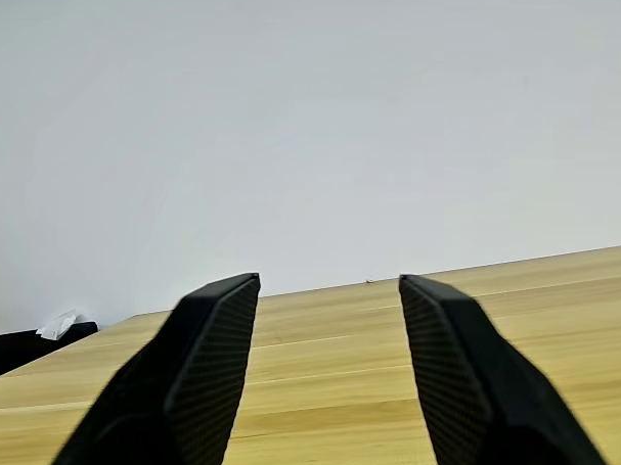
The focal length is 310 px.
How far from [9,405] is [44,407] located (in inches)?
2.83

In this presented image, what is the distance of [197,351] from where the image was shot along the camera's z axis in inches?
2.41

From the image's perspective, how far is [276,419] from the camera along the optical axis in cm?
29.8

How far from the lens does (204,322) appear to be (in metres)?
0.07

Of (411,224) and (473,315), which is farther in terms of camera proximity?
(411,224)

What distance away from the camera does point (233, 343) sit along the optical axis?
0.261 ft

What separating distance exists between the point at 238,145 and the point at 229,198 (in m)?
0.12

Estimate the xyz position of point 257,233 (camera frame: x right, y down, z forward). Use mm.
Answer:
(-127, 3, 745)

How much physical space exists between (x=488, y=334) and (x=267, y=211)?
2.255ft

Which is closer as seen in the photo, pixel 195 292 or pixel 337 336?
pixel 195 292

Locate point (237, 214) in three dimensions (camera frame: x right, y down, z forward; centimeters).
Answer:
(-17.2, -4.3, 74.1)

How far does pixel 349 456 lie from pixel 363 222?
0.52 meters

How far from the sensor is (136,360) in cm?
6.0

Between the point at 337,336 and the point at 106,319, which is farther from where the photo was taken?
the point at 106,319

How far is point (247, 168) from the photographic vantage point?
718mm

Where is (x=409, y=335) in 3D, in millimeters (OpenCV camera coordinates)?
(31, 32, 93)

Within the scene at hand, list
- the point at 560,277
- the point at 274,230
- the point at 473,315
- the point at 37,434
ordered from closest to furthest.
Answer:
the point at 473,315 → the point at 37,434 → the point at 560,277 → the point at 274,230

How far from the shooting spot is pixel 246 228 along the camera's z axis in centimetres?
74.5

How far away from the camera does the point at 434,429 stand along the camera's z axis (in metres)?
0.07

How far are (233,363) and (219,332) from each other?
1.4 centimetres

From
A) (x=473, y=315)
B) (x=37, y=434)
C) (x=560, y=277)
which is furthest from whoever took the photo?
(x=560, y=277)

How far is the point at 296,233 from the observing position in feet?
2.41

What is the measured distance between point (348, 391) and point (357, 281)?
1.395ft
